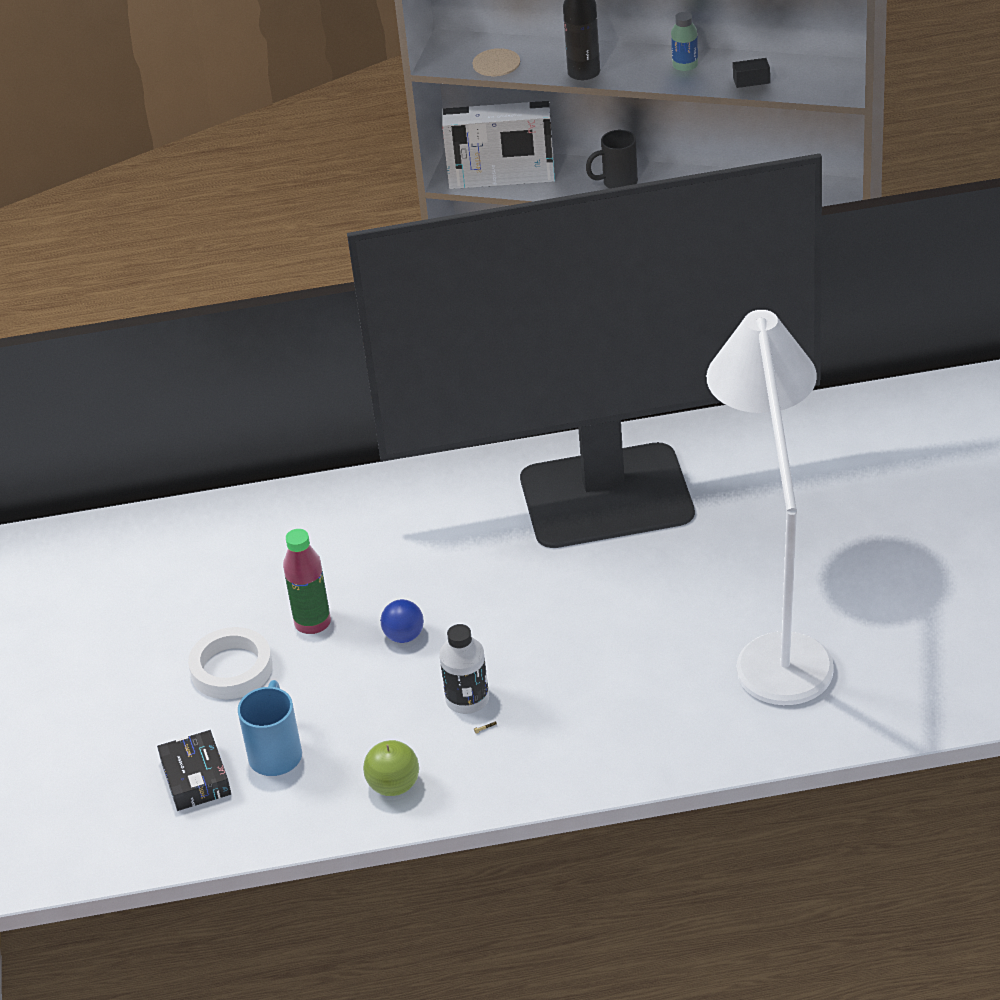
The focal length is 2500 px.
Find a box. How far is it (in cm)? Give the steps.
Position in the image: (194, 770)
Edge pixels: (166, 778), (221, 761)
Size in the image = √((221 - 166)² + (778 - 761)²) = 58 px
Actual size ≈ 7.1 cm
Distance = focal length · actual size / size in the image = 2500 · 7.1 / 58 = 306.0 cm
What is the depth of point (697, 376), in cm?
331.9
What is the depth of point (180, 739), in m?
3.125
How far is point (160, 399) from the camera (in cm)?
342.1
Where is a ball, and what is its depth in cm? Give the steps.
Position in the image: (402, 621)
Edge pixels: (387, 606), (416, 635)
Size in the image = √((416 - 387)² + (635 - 606)²) = 41 px
Actual size ≈ 5.3 cm
Distance = focal length · actual size / size in the image = 2500 · 5.3 / 41 = 323.2 cm
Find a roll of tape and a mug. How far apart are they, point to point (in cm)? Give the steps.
Roll of tape: at (224, 643), depth ≈ 327.0 cm
Mug: at (270, 730), depth ≈ 305.2 cm
Gap across the image ≈ 12.3 cm
Depth gap = 327.0 - 305.2 = 21.8 cm
Straight-line distance = √(gap across the image² + depth gap²) = √(12.3² + 21.8²) = 25.0 cm
